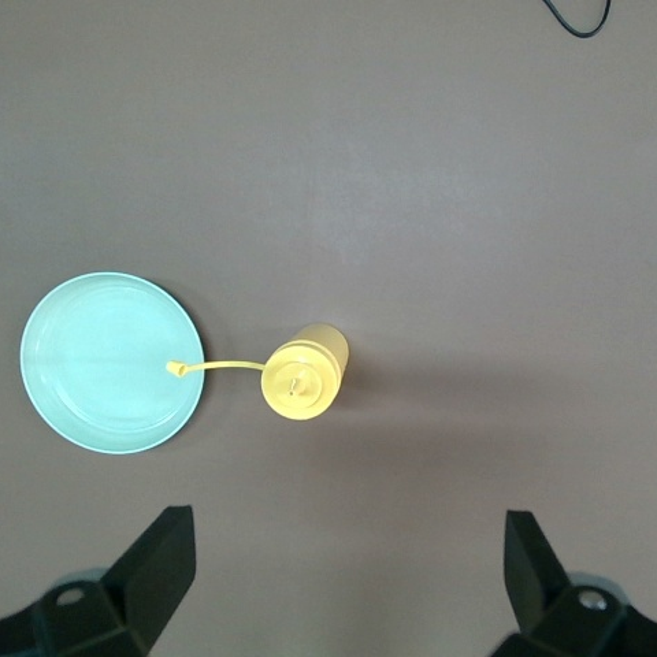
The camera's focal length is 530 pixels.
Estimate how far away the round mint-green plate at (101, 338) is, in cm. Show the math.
Physical size: about 19.8 cm
Opposite edges: (112, 273), (112, 453)
Size in pixels = 453 - 273 = 180 px
Distance from the camera = focal length * physical size / size in pixels = 530 * 19.8 / 180 = 58.3 cm
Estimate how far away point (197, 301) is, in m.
0.582
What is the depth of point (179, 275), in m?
0.579
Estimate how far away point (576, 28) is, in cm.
54.9
